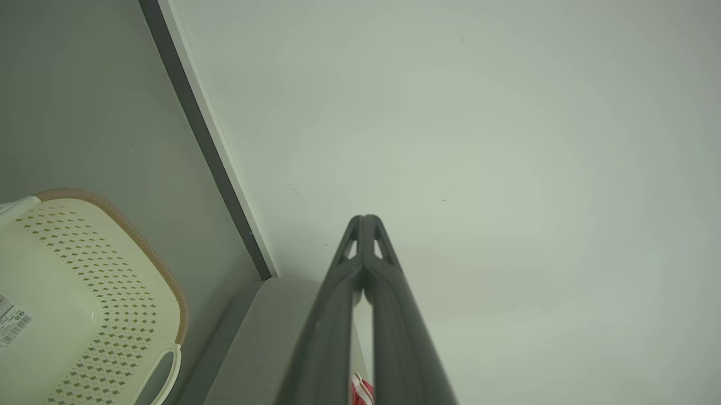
1. From where this photo was taken, how far away is the spot at (114, 365)?
408 mm
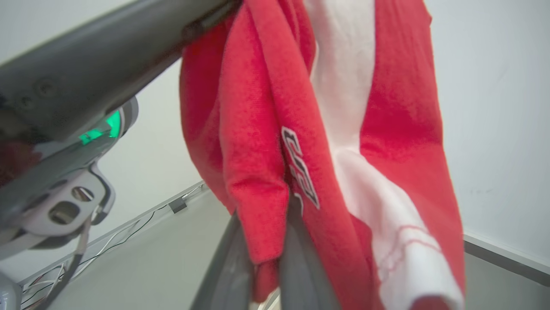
2. From where this photo was taken, how far away is the spot at (453, 49)?
402 mm
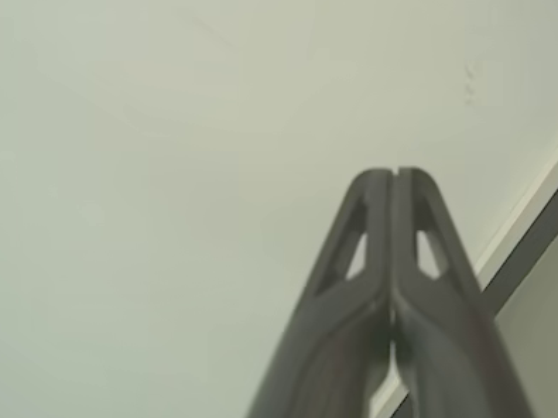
3. From where this photo was taken, how far away is the spot at (117, 157)?
725 mm
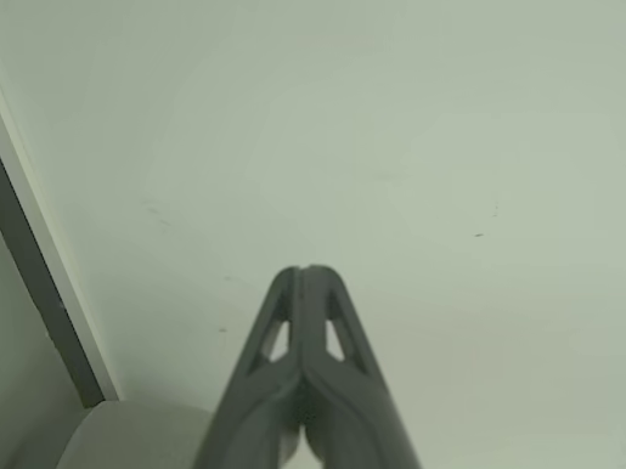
4. From where this photo was taken, how far away is the spot at (165, 179)?
683 mm
